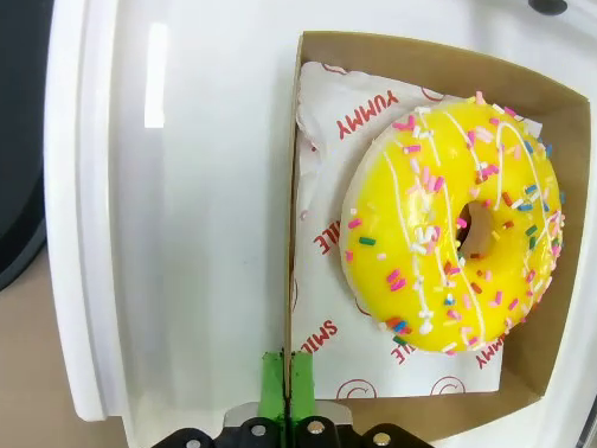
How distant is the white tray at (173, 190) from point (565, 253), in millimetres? approximately 151 mm
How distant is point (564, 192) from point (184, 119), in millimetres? approximately 146 mm
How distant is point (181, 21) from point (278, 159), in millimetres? approximately 56 mm
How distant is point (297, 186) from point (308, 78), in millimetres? approximately 36 mm
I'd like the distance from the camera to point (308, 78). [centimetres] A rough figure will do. approximately 14 cm
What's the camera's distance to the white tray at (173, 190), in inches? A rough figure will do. approximately 5 in
